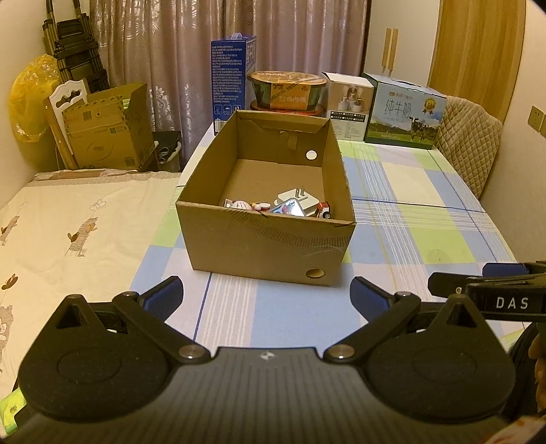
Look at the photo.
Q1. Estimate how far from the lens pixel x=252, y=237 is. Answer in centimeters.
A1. Maybe 30 centimeters.

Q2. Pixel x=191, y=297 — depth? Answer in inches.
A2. Somewhere near 13 inches.

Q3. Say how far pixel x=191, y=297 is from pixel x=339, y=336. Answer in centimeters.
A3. 21 centimeters

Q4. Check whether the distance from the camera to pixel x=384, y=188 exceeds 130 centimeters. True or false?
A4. False

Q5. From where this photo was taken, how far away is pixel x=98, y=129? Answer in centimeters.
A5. I'd say 97 centimeters.

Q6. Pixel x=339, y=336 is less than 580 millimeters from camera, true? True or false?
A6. True

